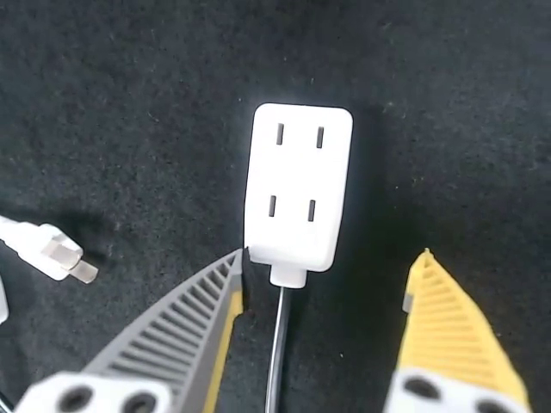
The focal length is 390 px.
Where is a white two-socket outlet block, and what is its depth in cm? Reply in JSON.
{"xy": [301, 142], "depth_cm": 11.8}
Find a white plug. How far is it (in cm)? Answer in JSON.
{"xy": [40, 245], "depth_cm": 14.2}
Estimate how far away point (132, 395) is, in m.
0.07
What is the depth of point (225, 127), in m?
0.15
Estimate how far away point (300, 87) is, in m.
0.14
